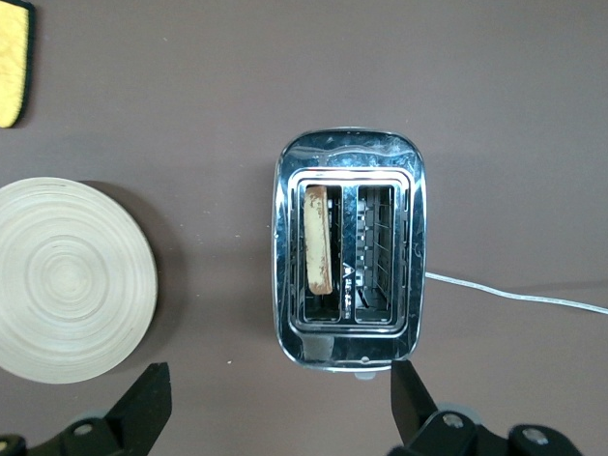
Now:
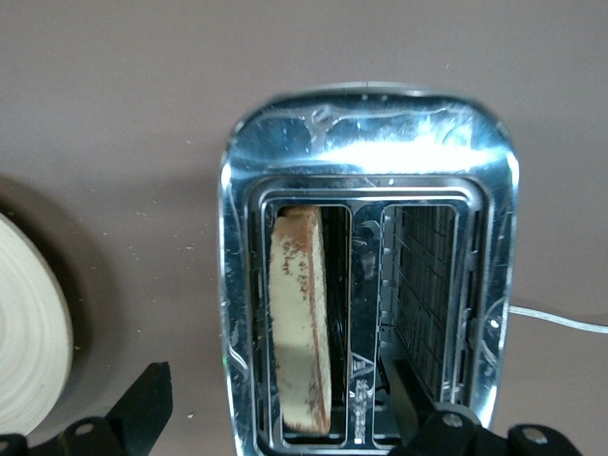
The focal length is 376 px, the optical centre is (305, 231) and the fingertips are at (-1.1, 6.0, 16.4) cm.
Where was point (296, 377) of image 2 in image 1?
[315, 254]
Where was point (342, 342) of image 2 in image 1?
[338, 255]
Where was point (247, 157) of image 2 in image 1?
[292, 160]
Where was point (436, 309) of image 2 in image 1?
[387, 245]
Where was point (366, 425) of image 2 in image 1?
[351, 307]
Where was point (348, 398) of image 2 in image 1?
[341, 290]
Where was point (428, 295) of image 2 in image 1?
[383, 239]
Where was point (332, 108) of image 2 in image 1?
[333, 137]
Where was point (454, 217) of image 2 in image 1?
[395, 192]
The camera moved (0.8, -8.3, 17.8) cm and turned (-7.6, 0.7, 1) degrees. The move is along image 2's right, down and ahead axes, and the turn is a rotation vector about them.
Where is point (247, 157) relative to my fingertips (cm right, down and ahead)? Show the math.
Same point in image 1: (292, 160)
Lens distortion: small
With the camera's turn undone = (292, 160) rotated by (7.6, -0.7, -1) degrees = (285, 107)
Shift in y = 107 − 157 = -50 px
Pixels from centre = 107 − 231 = -124 px
Depth = (focal length × move down − pixels from centre × move ahead) / shift = (376 × (-8.3) − (-124) × 17.8) / (-50) = (-3120.8 − (-2207.2)) / (-50) = -913.6 / (-50) = 18.3 cm
Right of the camera = (x − centre x) × depth / focal length = (247 − 305) × 18.3 / 376 = -2.8 cm
Down from the camera = (y − centre y) × depth / focal length = (157 − 231) × 18.3 / 376 = -3.6 cm
From the fingertips = (right, down, depth) − fingertips = (-2.8, -3.6, 18.3) − (-1.1, 6.0, 16.4) = (-1.7, -9.6, 1.9) cm
Is that point where the fingertips would close? no
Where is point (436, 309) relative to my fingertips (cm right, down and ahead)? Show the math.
Same point in image 1: (387, 245)
Lens distortion: small
With the camera's turn undone = (387, 245) rotated by (7.6, -0.7, -1) degrees = (382, 194)
Shift in y = 194 − 309 = -115 px
Pixels from centre = 194 − 231 = -37 px
Depth = (focal length × move down − pixels from centre × move ahead) / shift = (376 × (-8.3) − (-37) × 17.8) / (-115) = (-3120.8 − (-658.6)) / (-115) = -2462.2 / (-115) = 21.4 cm
Right of the camera = (x − centre x) × depth / focal length = (436 − 305) × 21.4 / 376 = 7.5 cm
Down from the camera = (y − centre y) × depth / focal length = (309 − 231) × 21.4 / 376 = 4.4 cm
From the fingertips = (right, down, depth) − fingertips = (7.5, 4.4, 21.4) − (-1.1, 6.0, 16.4) = (8.6, -1.6, 5.0) cm
Is that point where the fingertips would close? no
